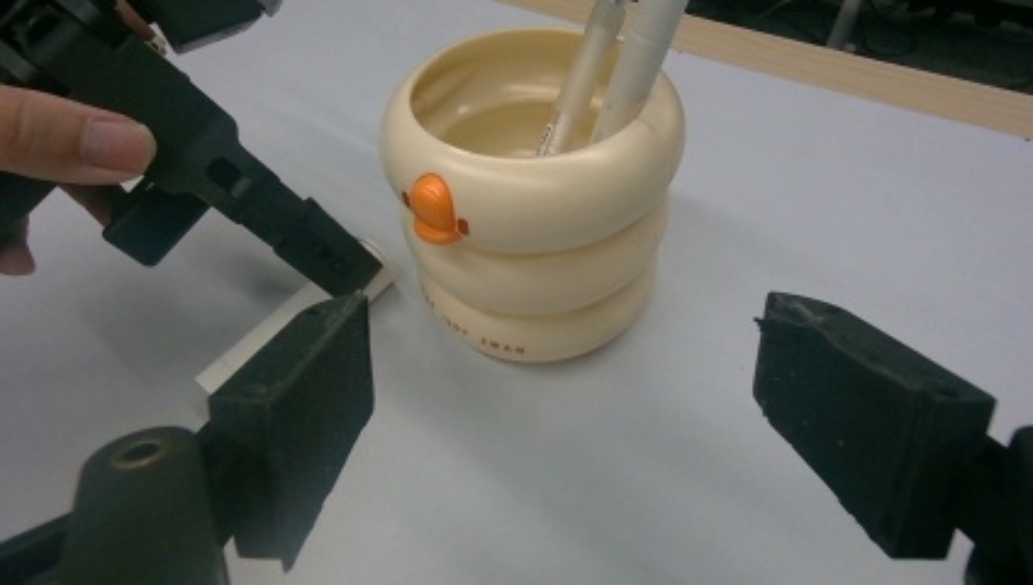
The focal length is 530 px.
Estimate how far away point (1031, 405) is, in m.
0.19
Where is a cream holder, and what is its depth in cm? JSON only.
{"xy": [537, 227], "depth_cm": 15.1}
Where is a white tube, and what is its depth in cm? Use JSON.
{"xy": [651, 35], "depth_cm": 14.5}
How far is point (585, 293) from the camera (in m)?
0.18
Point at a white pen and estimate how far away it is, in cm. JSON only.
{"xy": [585, 59], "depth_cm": 18.0}
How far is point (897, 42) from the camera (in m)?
1.47
